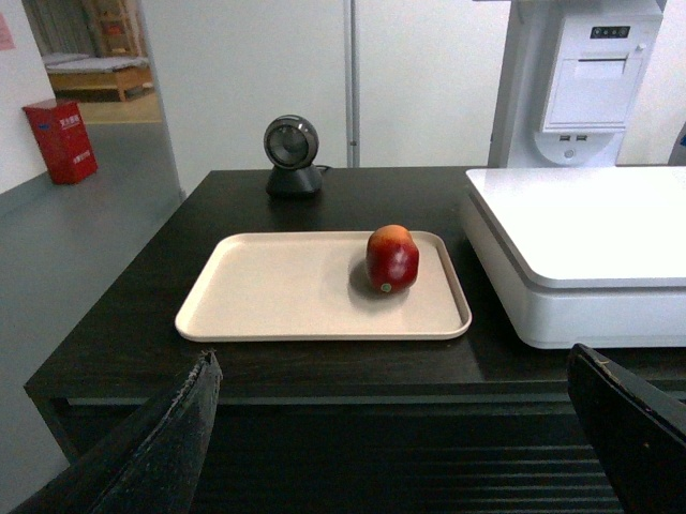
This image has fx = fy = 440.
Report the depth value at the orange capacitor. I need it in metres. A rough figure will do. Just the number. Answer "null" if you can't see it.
null

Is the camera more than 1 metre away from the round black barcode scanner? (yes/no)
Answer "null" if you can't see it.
No

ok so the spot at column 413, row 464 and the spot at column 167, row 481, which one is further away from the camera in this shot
spot at column 413, row 464

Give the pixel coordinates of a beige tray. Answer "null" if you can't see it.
column 280, row 295

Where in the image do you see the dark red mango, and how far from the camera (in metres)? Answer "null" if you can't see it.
column 393, row 258, 0.47 metres

